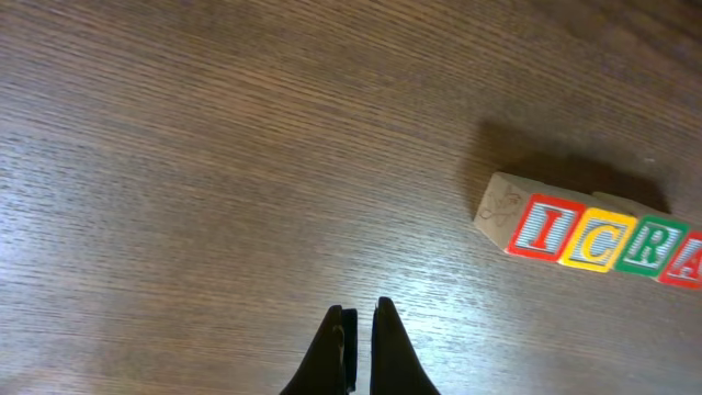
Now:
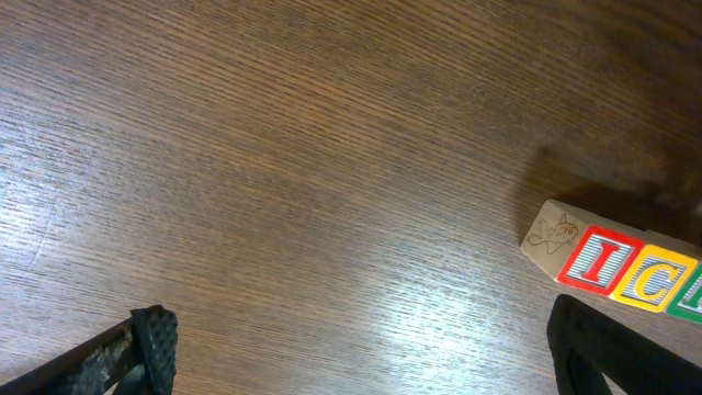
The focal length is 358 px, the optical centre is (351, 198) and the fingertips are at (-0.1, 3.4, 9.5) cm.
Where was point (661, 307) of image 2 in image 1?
[609, 266]
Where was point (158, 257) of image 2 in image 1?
[102, 267]
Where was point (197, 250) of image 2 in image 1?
[144, 256]
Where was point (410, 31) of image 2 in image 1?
[337, 11]
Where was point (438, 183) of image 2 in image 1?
[384, 165]
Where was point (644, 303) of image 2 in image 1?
[591, 265]
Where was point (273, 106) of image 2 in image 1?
[204, 100]
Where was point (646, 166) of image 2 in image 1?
[585, 131]
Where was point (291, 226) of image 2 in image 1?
[239, 222]
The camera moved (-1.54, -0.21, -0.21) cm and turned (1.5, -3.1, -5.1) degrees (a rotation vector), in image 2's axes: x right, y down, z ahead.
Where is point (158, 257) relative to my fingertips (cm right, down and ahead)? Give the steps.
Same point in image 1: (102, 267)
Lens distortion: small
With the camera's turn undone = (102, 267) rotated by (-1.5, 3.1, 5.1) degrees = (123, 253)
Parallax in x = 123 - 158 = -35 px
Pixels from centre = 123 - 351 = -228 px
Depth = (focal length × move right - pixels from centre × move ahead) / parallax = (358 × (-1.54) - (-228) × (-0.21)) / (-35) = (-551.32 - 47.88) / (-35) = -599.2 / (-35) = 17.1 cm
Right of the camera = (x - centre x) × depth / focal length = (158 - 351) × 17.1 / 358 = -9.2 cm
Down from the camera = (y - centre y) × depth / focal length = (257 - 198) × 17.1 / 358 = 2.8 cm
From the fingertips = (right, down, depth) - fingertips = (-9.2, 2.8, 17.1) - (-0.1, 3.4, 9.5) = (-9.1, -0.6, 7.6) cm
Between the fingers? no
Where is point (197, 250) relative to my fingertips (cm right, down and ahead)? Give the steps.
Same point in image 1: (144, 256)
Lens distortion: small
With the camera's turn undone = (144, 256) rotated by (-1.5, 3.1, 5.1) degrees = (164, 246)
Parallax in x = 164 - 197 = -33 px
Pixels from centre = 164 - 351 = -187 px
Depth = (focal length × move right - pixels from centre × move ahead) / parallax = (358 × (-1.54) - (-187) × (-0.21)) / (-33) = (-551.32 - 39.27) / (-33) = -590.59 / (-33) = 17.9 cm
Right of the camera = (x - centre x) × depth / focal length = (197 - 351) × 17.9 / 358 = -7.7 cm
Down from the camera = (y - centre y) × depth / focal length = (250 - 198) × 17.9 / 358 = 2.6 cm
From the fingertips = (right, down, depth) - fingertips = (-7.7, 2.6, 17.9) - (-0.1, 3.4, 9.5) = (-7.6, -0.8, 8.4) cm
Between the fingers? no
